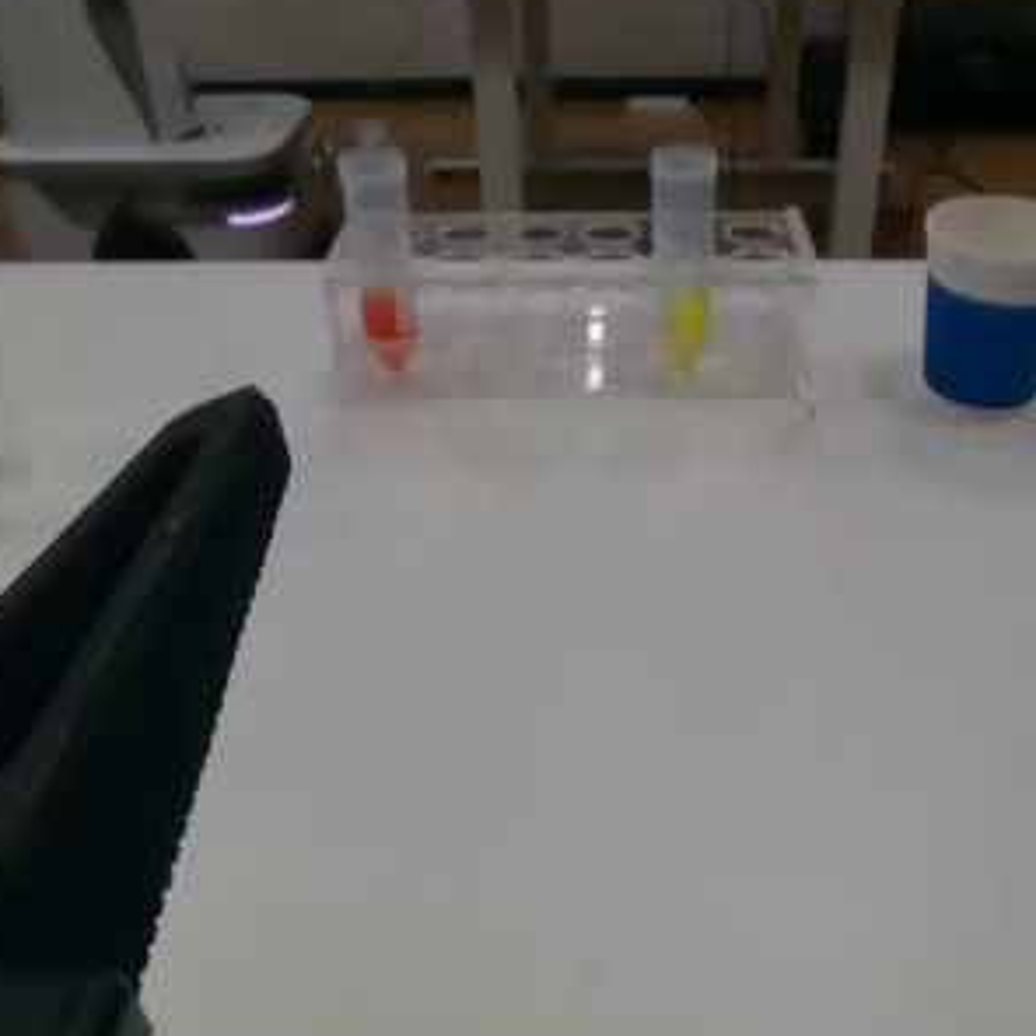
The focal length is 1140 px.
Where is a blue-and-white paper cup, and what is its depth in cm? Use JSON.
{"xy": [1009, 243], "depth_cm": 55.5}
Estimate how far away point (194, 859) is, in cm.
36.3
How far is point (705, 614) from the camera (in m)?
0.459
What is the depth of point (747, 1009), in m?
0.323
